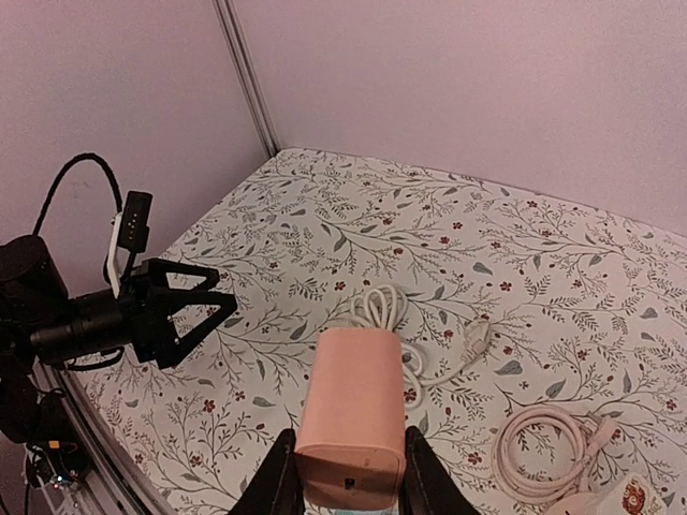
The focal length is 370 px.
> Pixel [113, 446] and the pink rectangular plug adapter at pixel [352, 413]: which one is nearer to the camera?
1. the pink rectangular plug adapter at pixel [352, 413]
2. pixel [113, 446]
1
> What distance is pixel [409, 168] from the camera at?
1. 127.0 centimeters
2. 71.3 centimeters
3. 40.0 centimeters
2
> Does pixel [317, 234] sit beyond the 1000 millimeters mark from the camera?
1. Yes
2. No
2
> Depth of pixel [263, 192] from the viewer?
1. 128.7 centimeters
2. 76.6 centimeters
2
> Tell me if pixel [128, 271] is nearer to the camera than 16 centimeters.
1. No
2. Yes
1
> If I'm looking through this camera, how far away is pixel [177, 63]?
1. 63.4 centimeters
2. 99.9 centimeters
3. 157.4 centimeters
1
